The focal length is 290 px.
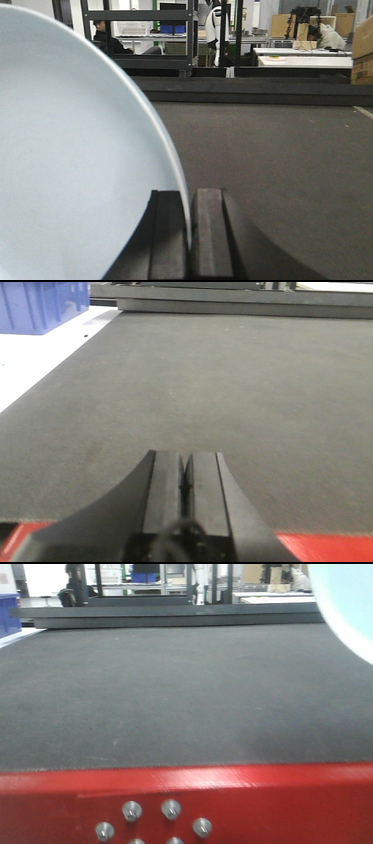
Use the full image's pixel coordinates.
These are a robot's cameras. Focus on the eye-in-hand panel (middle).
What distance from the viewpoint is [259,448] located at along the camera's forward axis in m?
0.332

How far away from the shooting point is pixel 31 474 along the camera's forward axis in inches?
11.01

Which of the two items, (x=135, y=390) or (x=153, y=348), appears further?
(x=153, y=348)

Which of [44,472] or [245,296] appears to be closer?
[44,472]

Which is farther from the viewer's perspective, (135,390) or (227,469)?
(135,390)

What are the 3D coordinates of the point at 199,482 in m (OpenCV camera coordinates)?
(0.004, 0.019, 0.094)

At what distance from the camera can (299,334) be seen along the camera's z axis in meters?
0.809

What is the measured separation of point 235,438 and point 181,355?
1.087ft

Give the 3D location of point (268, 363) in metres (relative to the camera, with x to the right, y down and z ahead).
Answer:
(0.167, -0.121, 0.600)

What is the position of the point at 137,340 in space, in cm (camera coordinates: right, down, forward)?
(-12.6, -21.0, 73.6)

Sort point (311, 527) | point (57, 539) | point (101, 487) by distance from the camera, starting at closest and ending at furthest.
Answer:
1. point (57, 539)
2. point (311, 527)
3. point (101, 487)

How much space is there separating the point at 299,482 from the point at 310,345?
52.9cm

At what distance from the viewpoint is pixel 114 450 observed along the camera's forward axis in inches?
12.49

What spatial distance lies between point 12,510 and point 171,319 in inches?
33.87

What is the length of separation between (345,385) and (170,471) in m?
0.493

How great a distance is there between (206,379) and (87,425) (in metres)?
0.231

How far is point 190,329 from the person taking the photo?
2.774 feet

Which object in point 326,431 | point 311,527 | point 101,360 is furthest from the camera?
point 101,360

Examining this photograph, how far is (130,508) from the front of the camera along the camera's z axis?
75 mm

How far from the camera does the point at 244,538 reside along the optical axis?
71 mm

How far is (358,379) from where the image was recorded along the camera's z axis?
0.528 meters

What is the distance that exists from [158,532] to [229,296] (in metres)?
1.068

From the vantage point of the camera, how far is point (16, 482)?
268mm
